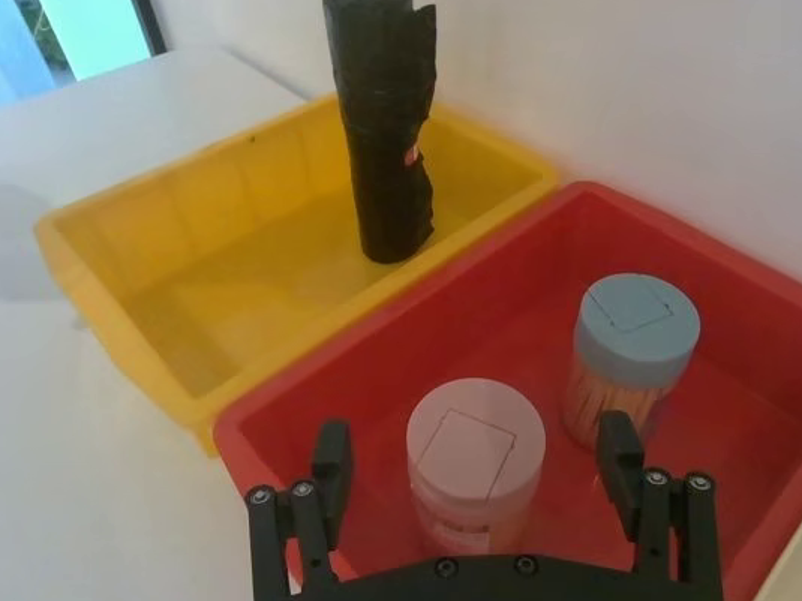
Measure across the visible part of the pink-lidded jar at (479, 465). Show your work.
Real size ≈ 4.6 cm
Endpoints: (408, 465), (543, 465)
Size in pixels = 543 - 408 = 135 px
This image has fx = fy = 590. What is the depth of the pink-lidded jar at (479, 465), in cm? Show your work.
Depth = focal length · real size / size in pixels = 590 · 4.6 / 135 = 20.1 cm
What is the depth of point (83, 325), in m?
0.366
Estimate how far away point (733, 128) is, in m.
0.299
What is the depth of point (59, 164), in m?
0.501
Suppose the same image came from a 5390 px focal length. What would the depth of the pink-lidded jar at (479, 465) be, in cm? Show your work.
Depth = focal length · real size / size in pixels = 5390 · 4.6 / 135 = 183.7 cm
